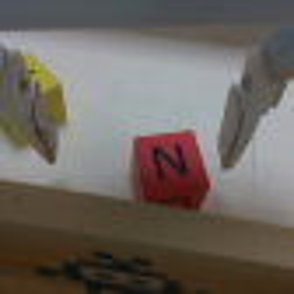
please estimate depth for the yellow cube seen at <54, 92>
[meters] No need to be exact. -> That's 0.21 m.
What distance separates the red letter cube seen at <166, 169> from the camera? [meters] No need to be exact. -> Close to 0.19 m.
